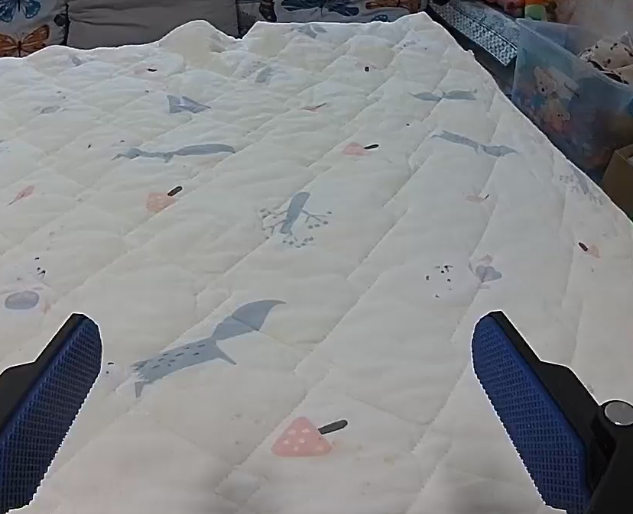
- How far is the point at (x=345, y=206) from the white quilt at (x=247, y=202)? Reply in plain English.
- Going straight from the point at (x=345, y=206) to the white quilt at (x=247, y=202) covers 7.4 cm.
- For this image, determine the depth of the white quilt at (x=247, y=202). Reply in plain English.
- The camera is separated from the white quilt at (x=247, y=202) by 34.8 cm.
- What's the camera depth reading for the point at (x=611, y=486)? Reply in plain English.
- The camera is separated from the point at (x=611, y=486) by 5.6 cm.
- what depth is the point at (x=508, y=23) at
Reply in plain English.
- From the look of it, the point at (x=508, y=23) is 127.8 cm from the camera.
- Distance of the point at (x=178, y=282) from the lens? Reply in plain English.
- From where the picture was taken, the point at (x=178, y=282) is about 28.6 cm away.
